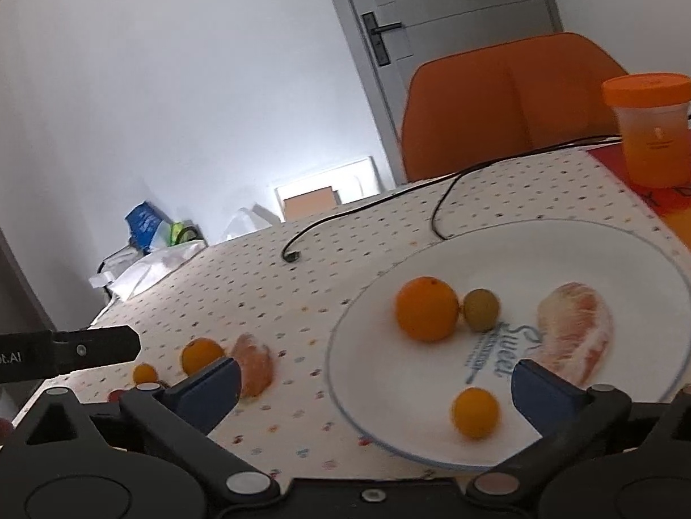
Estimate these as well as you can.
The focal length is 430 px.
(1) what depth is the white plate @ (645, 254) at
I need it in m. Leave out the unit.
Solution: 0.216
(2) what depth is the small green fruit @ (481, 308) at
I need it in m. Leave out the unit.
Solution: 0.251
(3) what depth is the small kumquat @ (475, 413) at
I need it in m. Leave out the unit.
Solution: 0.183
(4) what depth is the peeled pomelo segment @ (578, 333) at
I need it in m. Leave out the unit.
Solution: 0.200
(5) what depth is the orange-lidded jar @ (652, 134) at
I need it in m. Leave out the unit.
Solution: 0.332
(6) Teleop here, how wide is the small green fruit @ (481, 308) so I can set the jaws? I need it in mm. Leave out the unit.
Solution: 24
